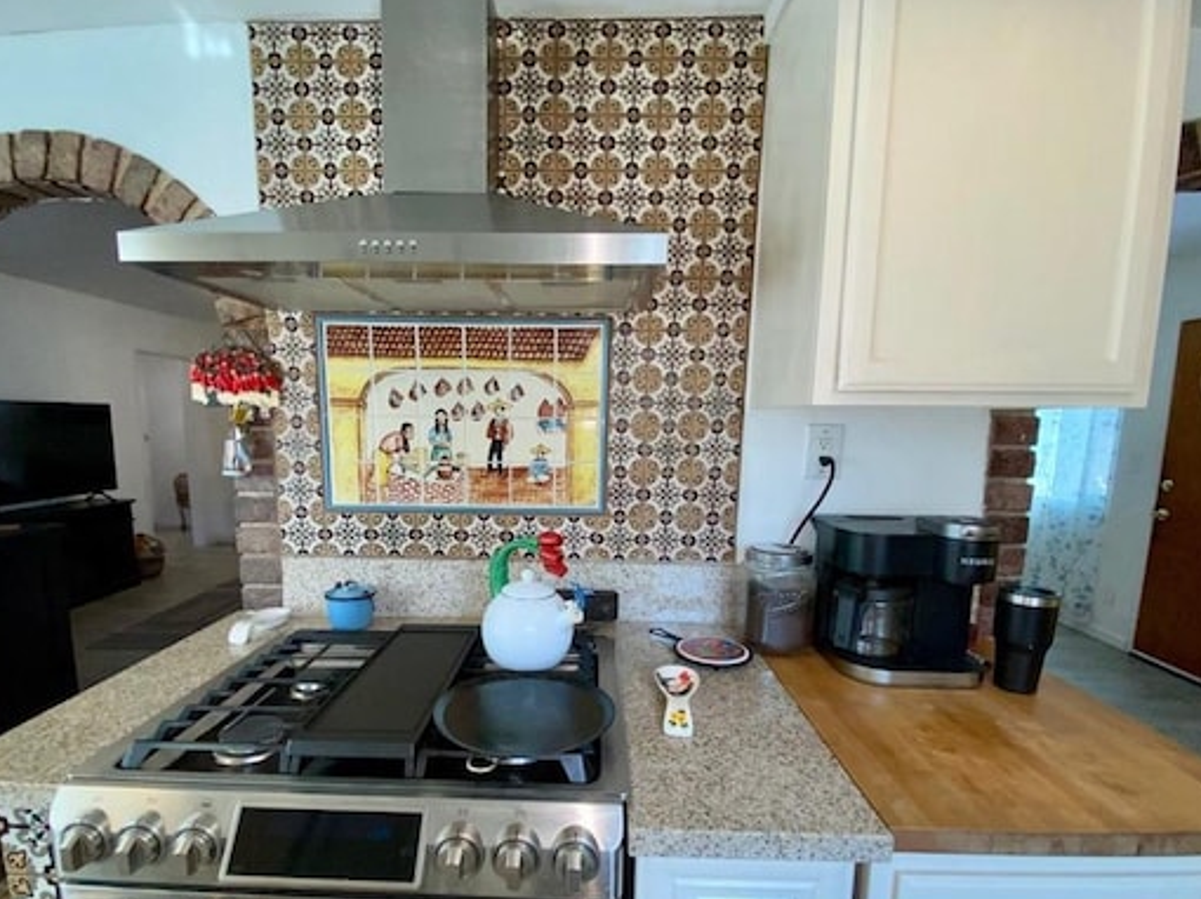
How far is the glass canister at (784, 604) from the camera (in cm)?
142.8
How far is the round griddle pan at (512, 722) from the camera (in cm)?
105.7
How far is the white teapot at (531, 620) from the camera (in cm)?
118.3
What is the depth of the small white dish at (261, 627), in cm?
150.7
